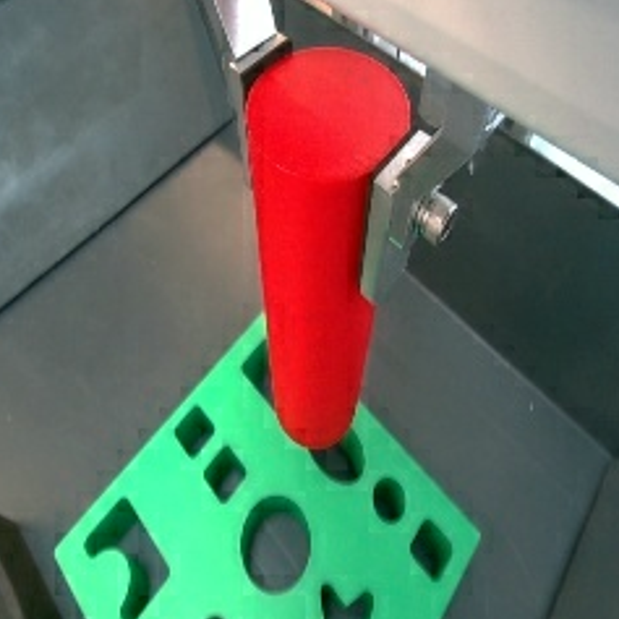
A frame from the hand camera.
What depth would a depth sensor at the camera report for the spot at pixel (442, 351) in centimeters? Digits only.
Answer: 43.3
At what distance from the camera does the peg appear in centimeters? Digits only.
Answer: 13.9
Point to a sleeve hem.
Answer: not in this picture
